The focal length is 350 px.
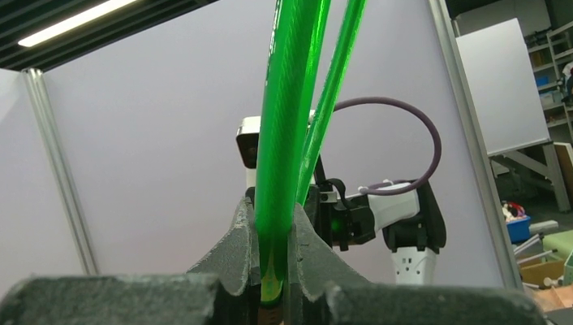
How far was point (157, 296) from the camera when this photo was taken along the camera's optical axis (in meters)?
0.033

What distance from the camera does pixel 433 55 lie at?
2.499 ft

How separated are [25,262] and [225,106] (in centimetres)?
58.9

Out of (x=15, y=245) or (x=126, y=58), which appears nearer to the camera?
(x=15, y=245)

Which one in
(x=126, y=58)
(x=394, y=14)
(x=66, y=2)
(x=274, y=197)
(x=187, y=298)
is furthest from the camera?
(x=66, y=2)

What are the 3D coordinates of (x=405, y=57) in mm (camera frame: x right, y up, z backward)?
(259, 229, -773)

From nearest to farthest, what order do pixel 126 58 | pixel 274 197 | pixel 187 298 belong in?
pixel 187 298 → pixel 274 197 → pixel 126 58

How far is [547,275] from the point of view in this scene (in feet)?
6.832

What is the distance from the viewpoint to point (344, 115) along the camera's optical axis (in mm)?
806

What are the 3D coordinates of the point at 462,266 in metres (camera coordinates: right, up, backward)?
(0.396, -0.234, -0.791)

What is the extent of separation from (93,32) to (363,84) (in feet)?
10.205

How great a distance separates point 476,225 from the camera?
2.552ft

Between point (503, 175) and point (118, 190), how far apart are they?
4.252 meters

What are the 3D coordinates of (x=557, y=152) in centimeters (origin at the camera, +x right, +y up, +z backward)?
(269.0, 10.1, -350.8)

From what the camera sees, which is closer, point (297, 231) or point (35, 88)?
point (297, 231)

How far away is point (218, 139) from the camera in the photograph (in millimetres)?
868

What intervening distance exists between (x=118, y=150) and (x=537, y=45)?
6172 mm

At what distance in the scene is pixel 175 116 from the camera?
34.76 inches

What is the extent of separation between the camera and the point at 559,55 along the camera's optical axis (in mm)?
5105

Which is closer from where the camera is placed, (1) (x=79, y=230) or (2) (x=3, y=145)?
(2) (x=3, y=145)

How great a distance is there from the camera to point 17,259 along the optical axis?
0.771 metres

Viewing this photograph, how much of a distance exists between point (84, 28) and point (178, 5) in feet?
2.751

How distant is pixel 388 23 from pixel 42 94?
90.7cm
